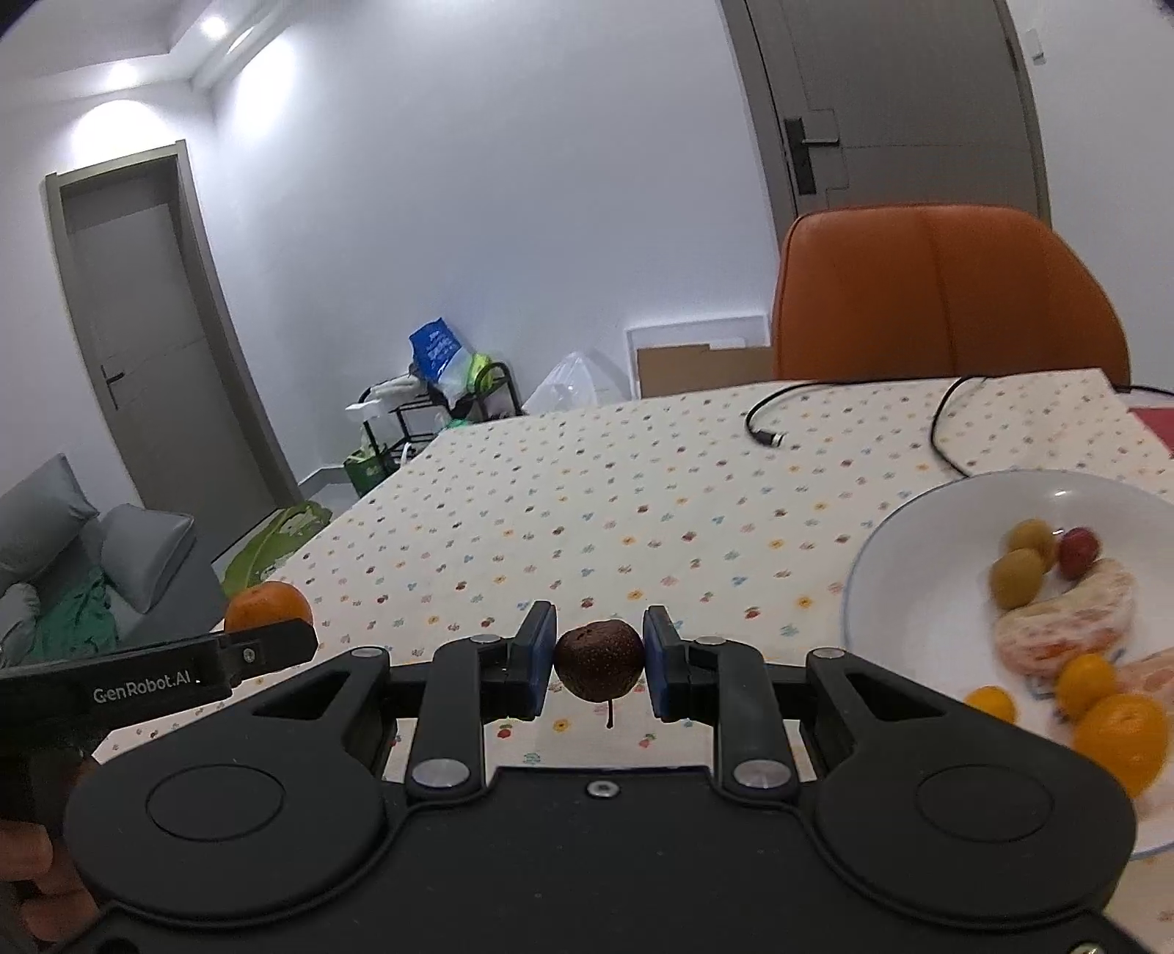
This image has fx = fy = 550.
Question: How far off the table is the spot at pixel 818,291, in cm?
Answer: 6.9 cm

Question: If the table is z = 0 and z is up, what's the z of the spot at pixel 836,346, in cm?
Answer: 1.6 cm

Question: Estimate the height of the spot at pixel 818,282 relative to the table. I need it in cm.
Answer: 7.8 cm

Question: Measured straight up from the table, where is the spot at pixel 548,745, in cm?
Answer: 0.0 cm

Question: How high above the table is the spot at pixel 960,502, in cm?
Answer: 3.3 cm

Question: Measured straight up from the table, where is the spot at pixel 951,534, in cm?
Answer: 2.4 cm

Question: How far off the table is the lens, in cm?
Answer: 18.3 cm

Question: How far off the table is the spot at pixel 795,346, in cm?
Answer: 2.6 cm

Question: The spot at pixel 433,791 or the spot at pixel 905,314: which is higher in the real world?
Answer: The spot at pixel 433,791

